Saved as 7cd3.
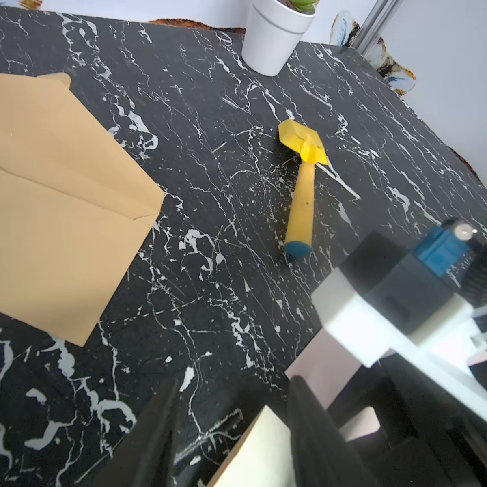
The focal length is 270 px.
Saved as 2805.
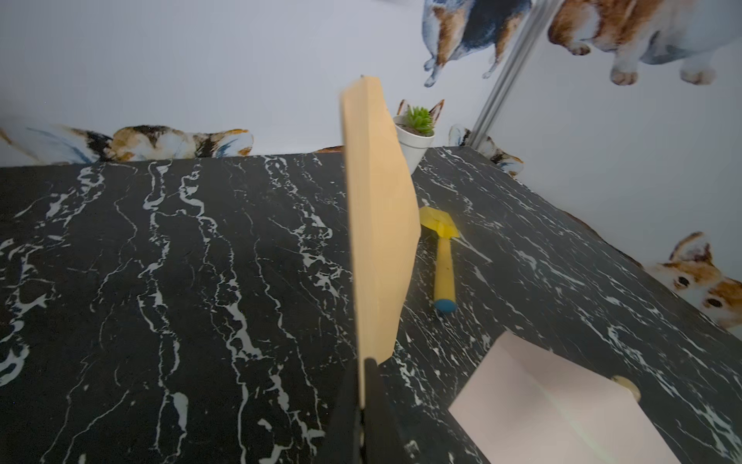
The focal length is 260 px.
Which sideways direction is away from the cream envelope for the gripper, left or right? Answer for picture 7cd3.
Right
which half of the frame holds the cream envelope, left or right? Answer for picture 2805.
Right
